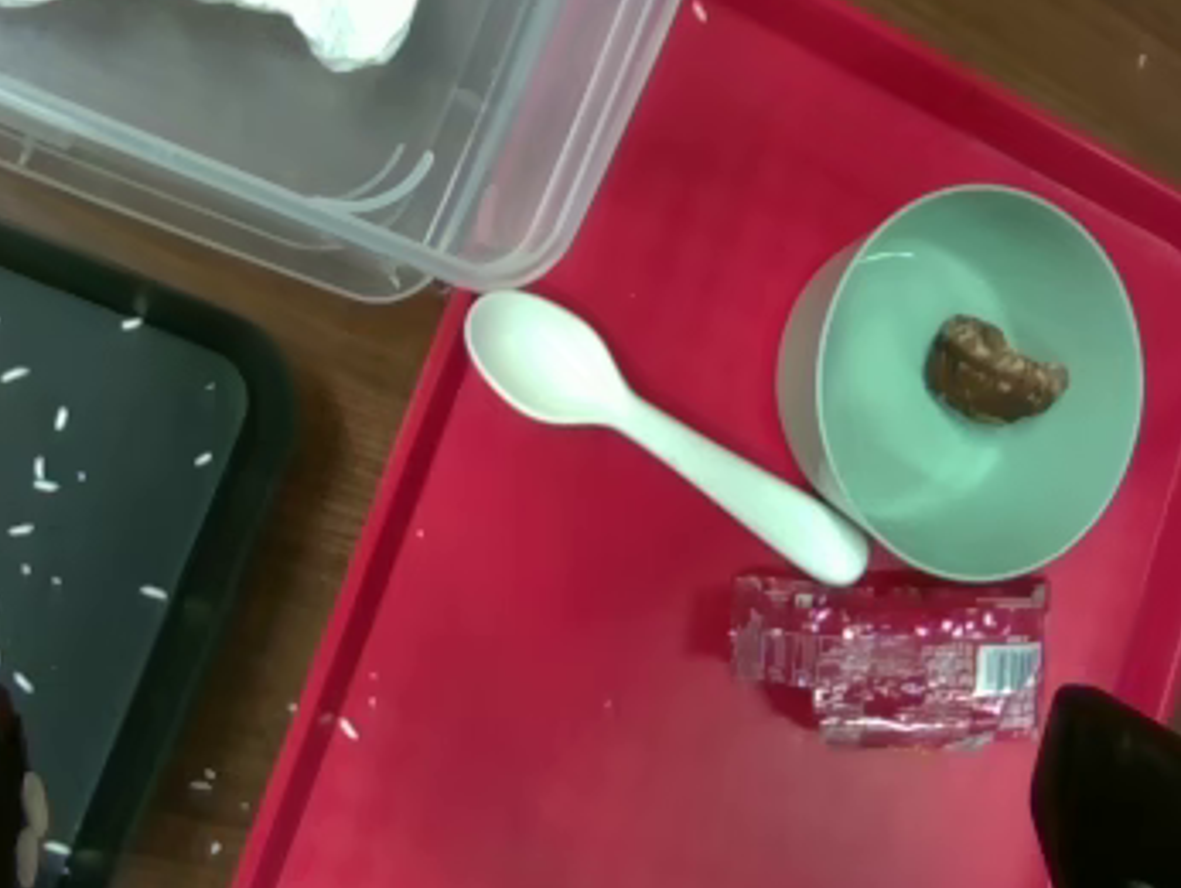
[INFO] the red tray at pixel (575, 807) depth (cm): 34
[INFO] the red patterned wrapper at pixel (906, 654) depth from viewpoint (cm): 36
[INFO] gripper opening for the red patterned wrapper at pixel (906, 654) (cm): 5
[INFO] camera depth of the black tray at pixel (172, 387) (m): 0.31
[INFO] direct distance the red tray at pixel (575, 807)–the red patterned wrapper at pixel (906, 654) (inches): 5
